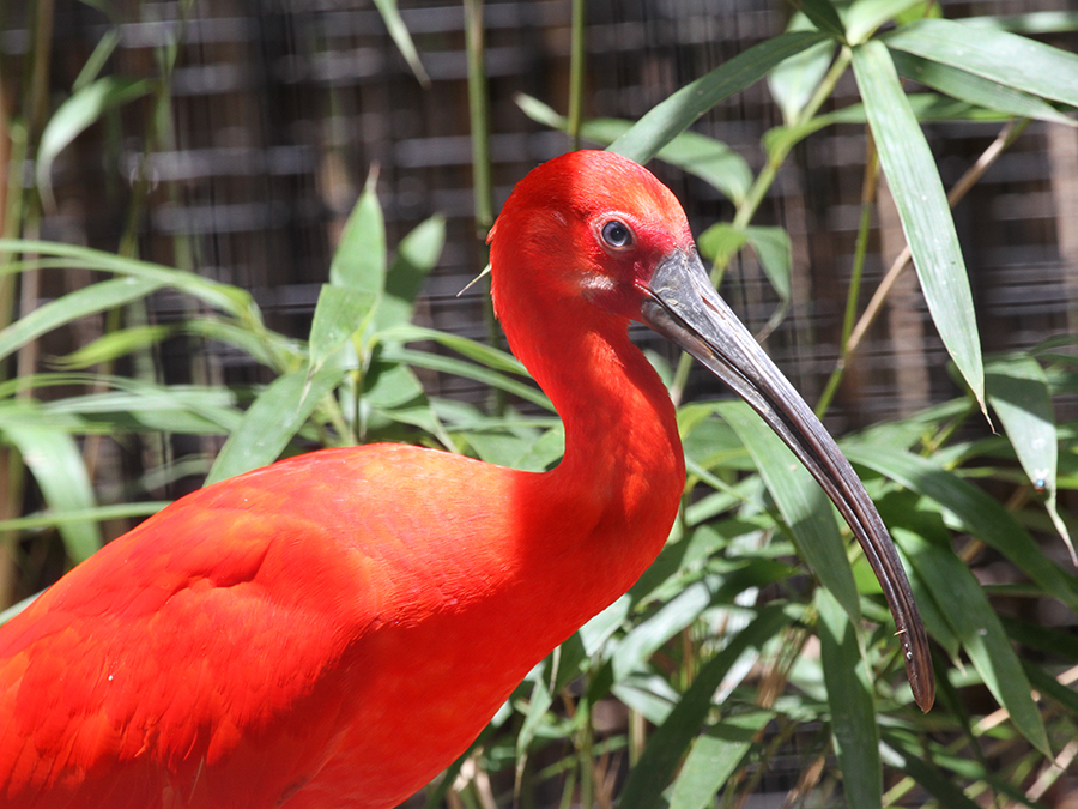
Operator: Distance of the green leaf @ (921, 210) from the lens?
Robot: 50.6 cm.
